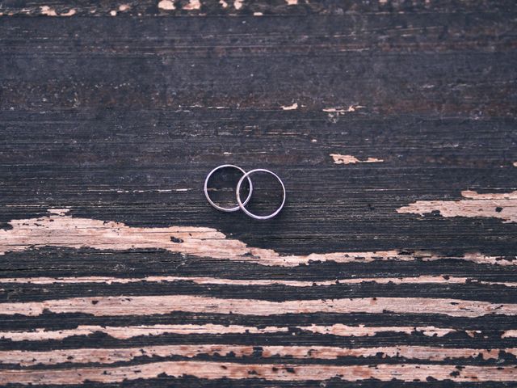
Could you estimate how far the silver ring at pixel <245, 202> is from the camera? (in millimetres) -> 377 mm.
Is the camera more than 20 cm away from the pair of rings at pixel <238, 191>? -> Yes.
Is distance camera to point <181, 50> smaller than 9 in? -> No.
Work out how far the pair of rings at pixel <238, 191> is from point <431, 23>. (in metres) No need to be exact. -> 0.11 m.
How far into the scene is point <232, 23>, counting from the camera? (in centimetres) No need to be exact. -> 39 cm.
